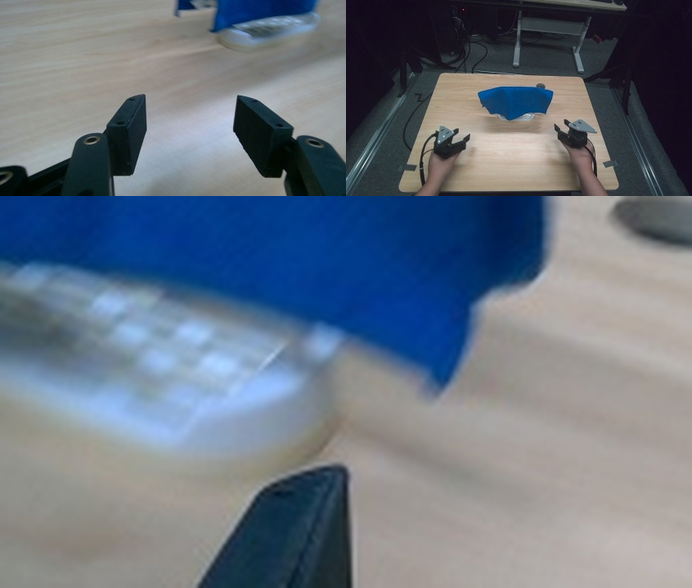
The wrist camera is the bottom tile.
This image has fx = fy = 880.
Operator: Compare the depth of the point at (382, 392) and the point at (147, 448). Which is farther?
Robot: The point at (382, 392)
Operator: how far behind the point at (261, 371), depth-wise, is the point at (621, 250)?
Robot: 106 mm
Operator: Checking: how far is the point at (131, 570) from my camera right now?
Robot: 217 mm
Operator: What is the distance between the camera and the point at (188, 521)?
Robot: 230 mm
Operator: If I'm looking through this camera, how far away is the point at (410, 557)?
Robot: 218 mm
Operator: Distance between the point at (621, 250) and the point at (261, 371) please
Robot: 174 mm
